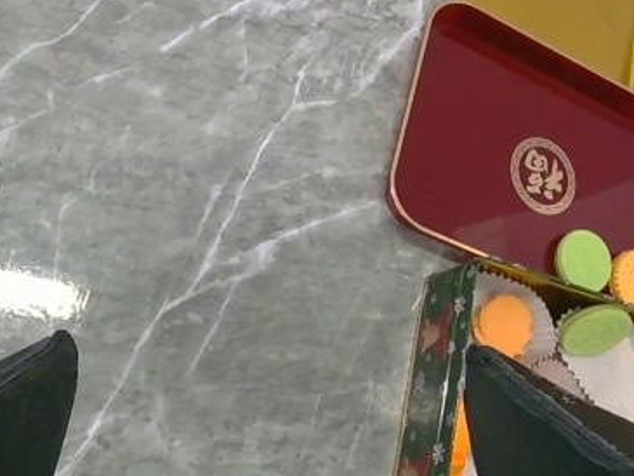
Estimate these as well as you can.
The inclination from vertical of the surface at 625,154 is 89 degrees.
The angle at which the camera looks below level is 64 degrees.
